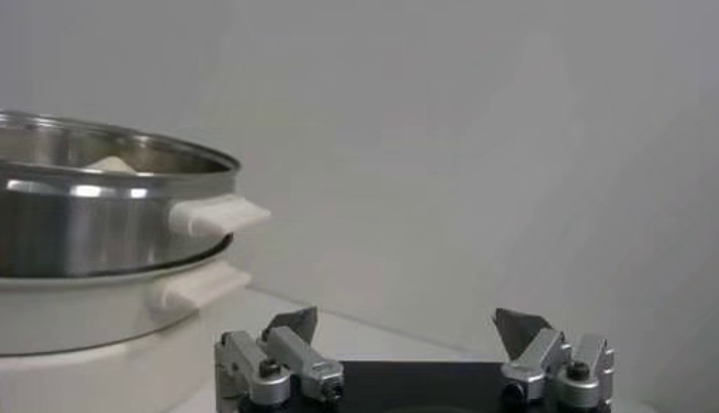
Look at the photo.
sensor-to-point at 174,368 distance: 40cm
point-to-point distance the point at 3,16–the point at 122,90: 25cm
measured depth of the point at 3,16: 79cm
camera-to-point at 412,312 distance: 66cm
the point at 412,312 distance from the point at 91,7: 68cm
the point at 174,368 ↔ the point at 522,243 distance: 44cm
